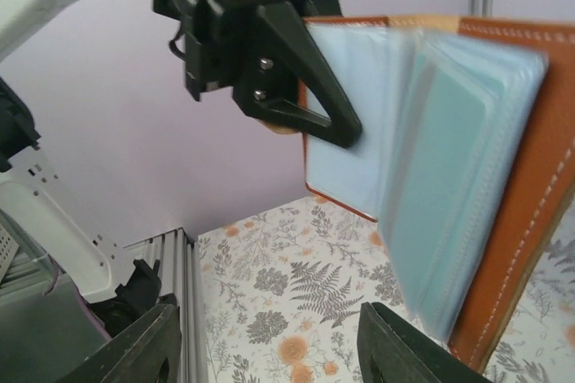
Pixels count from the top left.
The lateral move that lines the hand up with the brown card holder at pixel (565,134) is 6.1cm to the right.
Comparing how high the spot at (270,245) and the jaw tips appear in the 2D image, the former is higher.
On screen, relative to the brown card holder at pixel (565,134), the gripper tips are lower.
